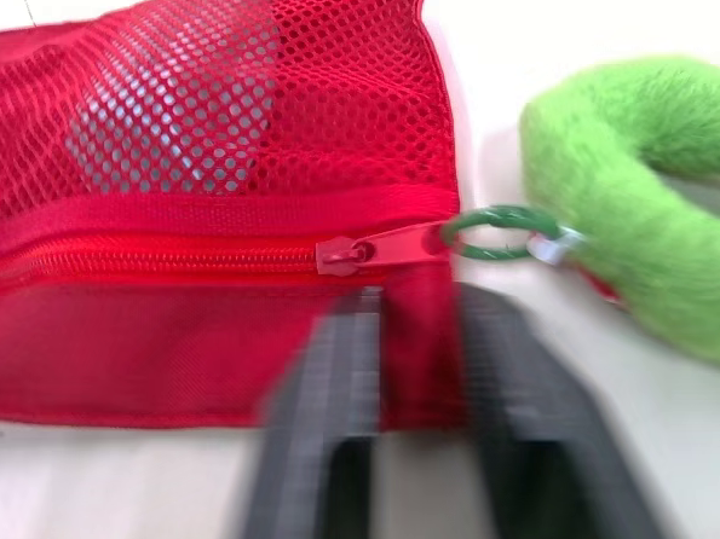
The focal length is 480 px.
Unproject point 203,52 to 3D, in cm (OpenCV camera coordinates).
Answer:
(-4.0, -5.6, 12.2)

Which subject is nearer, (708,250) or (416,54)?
(708,250)

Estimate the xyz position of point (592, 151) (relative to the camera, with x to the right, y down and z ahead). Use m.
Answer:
(0.045, -0.023, 0.090)

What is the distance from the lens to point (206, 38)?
0.12 meters

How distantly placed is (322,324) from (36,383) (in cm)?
7.3

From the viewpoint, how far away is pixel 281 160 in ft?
0.38

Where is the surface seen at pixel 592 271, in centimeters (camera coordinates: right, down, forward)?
(4.5, 0.0, 9.1)

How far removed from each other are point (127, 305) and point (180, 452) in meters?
0.04

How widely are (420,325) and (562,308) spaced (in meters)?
0.04

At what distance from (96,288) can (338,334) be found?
69 millimetres

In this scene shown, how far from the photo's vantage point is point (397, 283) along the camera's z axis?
0.10m

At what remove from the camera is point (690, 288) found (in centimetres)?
7.7

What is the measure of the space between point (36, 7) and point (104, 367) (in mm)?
199

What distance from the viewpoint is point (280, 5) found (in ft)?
0.44

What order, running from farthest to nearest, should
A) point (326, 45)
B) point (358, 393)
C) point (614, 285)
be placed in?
point (326, 45)
point (614, 285)
point (358, 393)

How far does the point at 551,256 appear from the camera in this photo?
0.09 meters

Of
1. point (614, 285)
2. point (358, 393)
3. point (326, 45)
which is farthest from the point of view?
point (326, 45)

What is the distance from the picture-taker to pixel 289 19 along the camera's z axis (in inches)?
5.20

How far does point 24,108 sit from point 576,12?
16.5 cm

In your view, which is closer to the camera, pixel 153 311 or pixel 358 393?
pixel 358 393

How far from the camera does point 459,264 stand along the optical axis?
11.1cm

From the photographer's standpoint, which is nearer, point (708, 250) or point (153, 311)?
point (708, 250)

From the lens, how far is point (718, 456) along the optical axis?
0.09 metres
